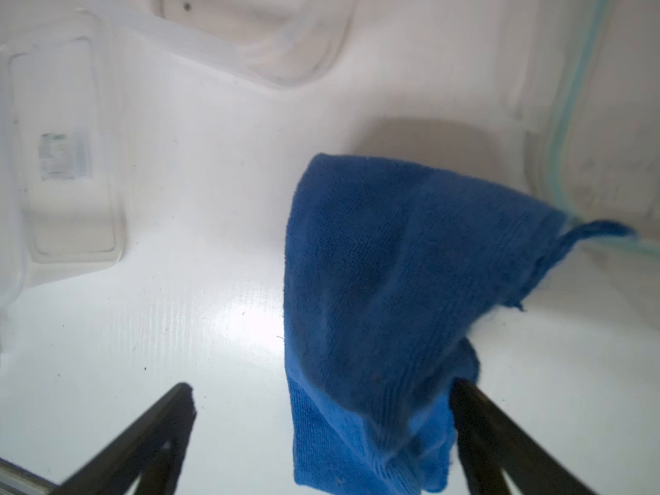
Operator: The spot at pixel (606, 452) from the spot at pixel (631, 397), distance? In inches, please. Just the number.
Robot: 1.3
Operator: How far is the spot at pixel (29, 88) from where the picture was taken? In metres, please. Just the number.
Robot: 0.191
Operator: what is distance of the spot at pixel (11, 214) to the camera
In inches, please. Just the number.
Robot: 8.1
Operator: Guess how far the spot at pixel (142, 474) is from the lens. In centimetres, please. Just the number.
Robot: 8.0
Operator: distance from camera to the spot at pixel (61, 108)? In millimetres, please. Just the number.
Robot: 189
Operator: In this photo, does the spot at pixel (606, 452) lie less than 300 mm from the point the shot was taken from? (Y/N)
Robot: Y.
